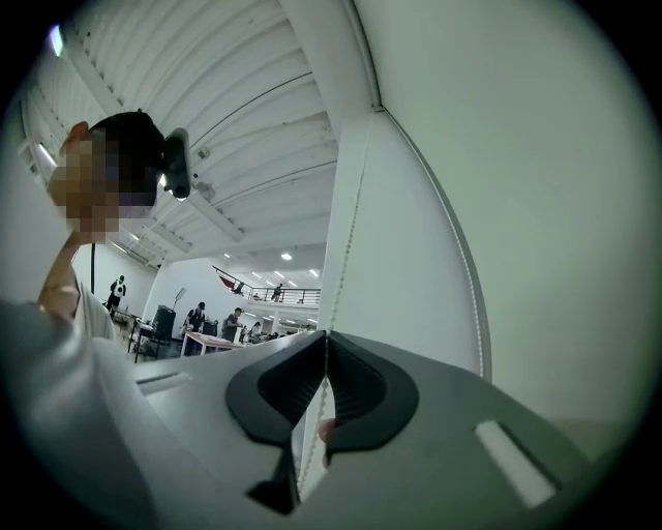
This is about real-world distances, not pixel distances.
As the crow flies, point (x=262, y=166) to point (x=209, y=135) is 56.3 centimeters.
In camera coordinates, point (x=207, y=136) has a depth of 91.1 centimeters.
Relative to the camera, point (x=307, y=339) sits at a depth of 9.3 centimeters.
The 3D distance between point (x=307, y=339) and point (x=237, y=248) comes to 249.6 centimeters.
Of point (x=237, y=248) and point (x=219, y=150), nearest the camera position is point (x=219, y=150).
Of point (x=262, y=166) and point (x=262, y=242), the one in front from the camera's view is point (x=262, y=166).
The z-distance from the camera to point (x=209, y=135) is 90.7 centimeters.
